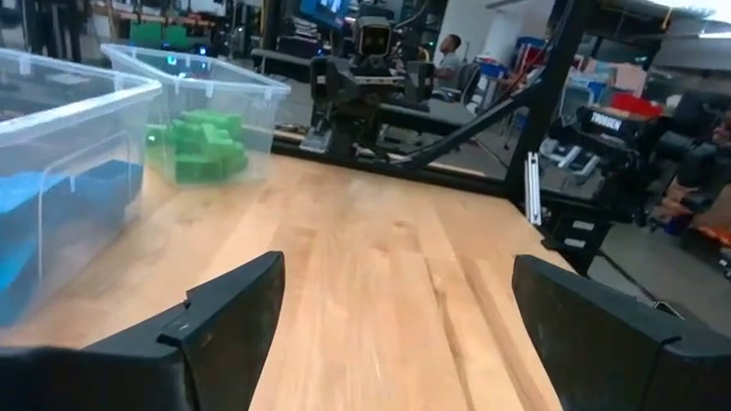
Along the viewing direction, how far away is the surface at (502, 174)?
91 centimetres

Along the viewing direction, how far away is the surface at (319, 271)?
41 centimetres

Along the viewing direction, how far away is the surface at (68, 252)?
31 centimetres

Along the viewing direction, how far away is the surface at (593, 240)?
84 centimetres

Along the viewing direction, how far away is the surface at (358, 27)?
55 centimetres

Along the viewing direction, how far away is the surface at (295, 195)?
59 centimetres

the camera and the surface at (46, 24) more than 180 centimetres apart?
yes

